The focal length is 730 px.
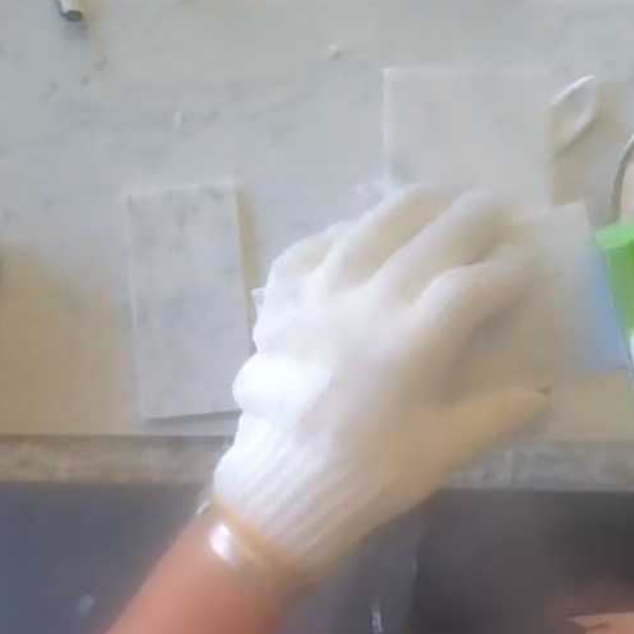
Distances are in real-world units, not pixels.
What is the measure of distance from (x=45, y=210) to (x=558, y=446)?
0.386m

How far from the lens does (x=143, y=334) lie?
0.515 m

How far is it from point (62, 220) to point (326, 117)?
192 millimetres

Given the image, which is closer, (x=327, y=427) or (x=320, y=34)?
(x=327, y=427)

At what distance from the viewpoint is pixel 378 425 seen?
0.888ft

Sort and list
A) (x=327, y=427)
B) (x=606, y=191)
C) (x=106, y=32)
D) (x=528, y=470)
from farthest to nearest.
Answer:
(x=106, y=32) → (x=528, y=470) → (x=606, y=191) → (x=327, y=427)

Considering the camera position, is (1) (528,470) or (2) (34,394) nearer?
(1) (528,470)

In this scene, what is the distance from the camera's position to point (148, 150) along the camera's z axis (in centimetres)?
52.7

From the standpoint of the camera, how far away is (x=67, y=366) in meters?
0.533

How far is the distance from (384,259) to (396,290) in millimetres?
18

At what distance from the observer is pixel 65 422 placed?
21.05 inches

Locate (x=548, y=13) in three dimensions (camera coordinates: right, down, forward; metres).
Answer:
(0.156, -0.204, 0.476)

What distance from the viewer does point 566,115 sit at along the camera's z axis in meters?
0.462

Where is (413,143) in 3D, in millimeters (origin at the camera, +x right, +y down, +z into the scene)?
(46, -79, 337)

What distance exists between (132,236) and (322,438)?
295mm

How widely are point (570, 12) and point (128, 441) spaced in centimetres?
41.5

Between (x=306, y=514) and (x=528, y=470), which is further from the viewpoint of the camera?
(x=528, y=470)

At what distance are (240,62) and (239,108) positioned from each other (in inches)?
1.29

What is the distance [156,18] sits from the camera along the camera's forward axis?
0.538 metres

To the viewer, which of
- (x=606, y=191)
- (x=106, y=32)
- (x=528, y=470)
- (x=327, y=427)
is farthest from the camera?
(x=106, y=32)

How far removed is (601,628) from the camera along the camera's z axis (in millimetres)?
252

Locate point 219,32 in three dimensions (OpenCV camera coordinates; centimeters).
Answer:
(-6.1, -19.4, 52.9)

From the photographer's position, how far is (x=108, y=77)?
1.766 feet
